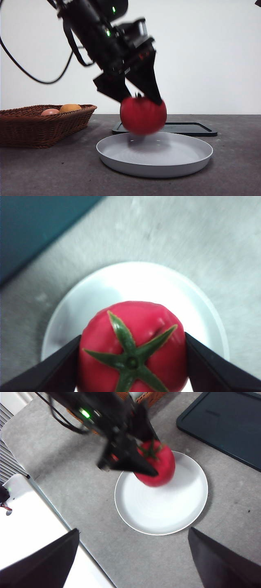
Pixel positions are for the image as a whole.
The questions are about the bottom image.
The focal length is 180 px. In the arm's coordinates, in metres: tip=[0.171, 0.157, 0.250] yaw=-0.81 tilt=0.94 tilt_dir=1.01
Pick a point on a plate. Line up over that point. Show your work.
Plate: at (171, 506)
Where the gripper would land: (175, 572)
Gap right in the picture ≈ 0.005 m, ignoring height (the point only appears left of the landing spot because of the viewpoint)
Gap up in the picture ≈ 0.115 m
Picture right, in the arm's axes = (cos(yaw), sin(yaw)) = (cos(-0.81), sin(-0.81)) = (0.689, -0.724)
Picture up, in the arm's axes = (-sin(yaw), cos(yaw)) = (0.724, 0.689)
Move = gap right × picture right + gap up × picture up = 0.005 × (0.689, -0.724) + 0.115 × (0.724, 0.689) = (0.087, 0.076) m
Goal = tip + move = (0.171, 0.157) + (0.087, 0.076) = (0.258, 0.233) m
Distance to move = √(0.087² + 0.076²) = 0.116 m
Lined up before moving (within 0.02 m)? 0.116 ≥ 0.02, so no
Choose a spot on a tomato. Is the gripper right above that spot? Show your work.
Tomato: at (160, 465)
Where the gripper would land: (175, 572)
Gap right in the picture ≈ 0.002 m
Gap up in the picture ≈ 0.150 m
Picture right, in the arm's axes = (cos(yaw), sin(yaw)) = (cos(-0.81), sin(-0.81)) = (0.689, -0.724)
Picture up, in the arm's axes = (-sin(yaw), cos(yaw)) = (0.724, 0.689)
Move = gap right × picture right + gap up × picture up = 0.002 × (0.689, -0.724) + 0.150 × (0.724, 0.689) = (0.110, 0.102) m
Goal = tip + move = (0.171, 0.157) + (0.110, 0.102) = (0.281, 0.259) m
Distance to move = √(0.110² + 0.102²) = 0.150 m
Lined up (within 0.02 m)? 0.150 ≥ 0.02, so no
